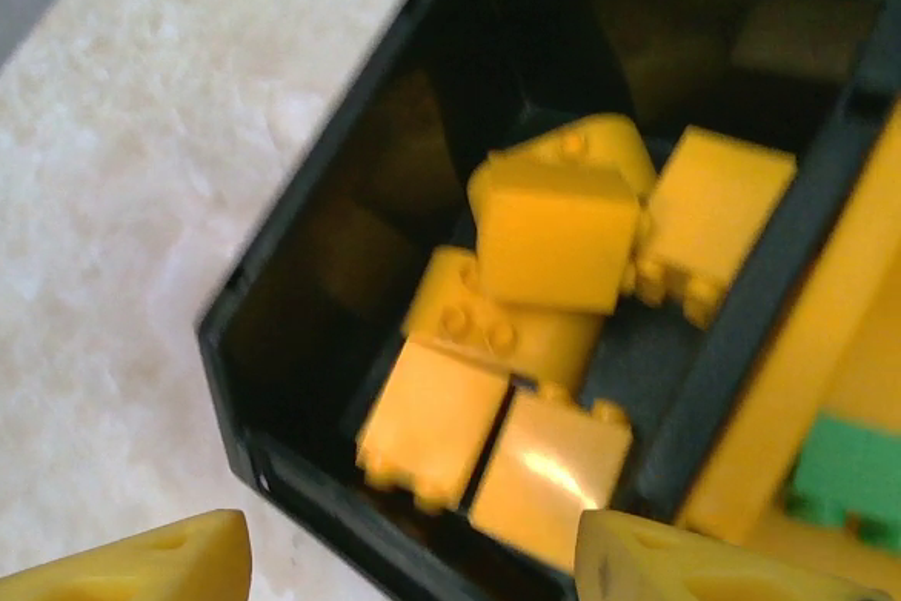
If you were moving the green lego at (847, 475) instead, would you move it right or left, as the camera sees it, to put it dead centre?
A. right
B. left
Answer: B
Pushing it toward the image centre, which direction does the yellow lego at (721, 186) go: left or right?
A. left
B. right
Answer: A
